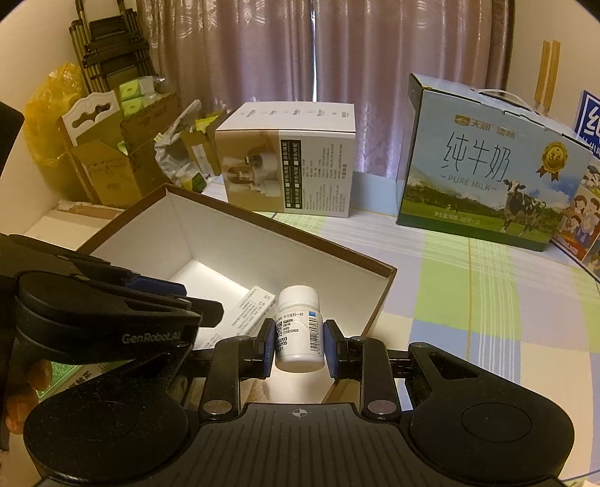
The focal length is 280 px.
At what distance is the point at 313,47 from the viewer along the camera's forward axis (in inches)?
36.76

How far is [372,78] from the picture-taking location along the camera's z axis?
98.1 centimetres

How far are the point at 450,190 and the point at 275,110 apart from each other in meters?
0.258

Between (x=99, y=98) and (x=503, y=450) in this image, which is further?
(x=99, y=98)

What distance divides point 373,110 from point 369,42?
31.9cm

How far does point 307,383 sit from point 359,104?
119.9cm

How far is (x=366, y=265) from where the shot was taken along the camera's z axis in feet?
0.598

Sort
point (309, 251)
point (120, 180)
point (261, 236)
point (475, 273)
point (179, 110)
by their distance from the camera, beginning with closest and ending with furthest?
point (309, 251) < point (261, 236) < point (475, 273) < point (120, 180) < point (179, 110)

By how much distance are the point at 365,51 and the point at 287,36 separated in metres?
0.346

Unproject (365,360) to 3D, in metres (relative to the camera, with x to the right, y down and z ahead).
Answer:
(0.020, 0.031, 0.079)

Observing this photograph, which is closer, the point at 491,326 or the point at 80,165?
the point at 491,326

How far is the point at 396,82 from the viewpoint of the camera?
3.194 feet

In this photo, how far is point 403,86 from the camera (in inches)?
38.57

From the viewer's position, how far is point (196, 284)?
30.9cm

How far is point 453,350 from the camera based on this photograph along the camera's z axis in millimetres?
242

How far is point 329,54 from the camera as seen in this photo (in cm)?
94.8

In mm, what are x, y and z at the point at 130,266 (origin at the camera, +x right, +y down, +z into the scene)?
(-176, 8, 253)

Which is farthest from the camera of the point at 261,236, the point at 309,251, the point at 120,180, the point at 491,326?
the point at 120,180

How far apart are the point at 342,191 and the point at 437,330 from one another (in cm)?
20.7

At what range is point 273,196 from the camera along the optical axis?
1.228ft

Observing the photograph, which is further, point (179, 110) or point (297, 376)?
point (179, 110)

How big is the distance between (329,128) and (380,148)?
1037 millimetres

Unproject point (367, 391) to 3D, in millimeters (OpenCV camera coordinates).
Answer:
(17, 34, 64)
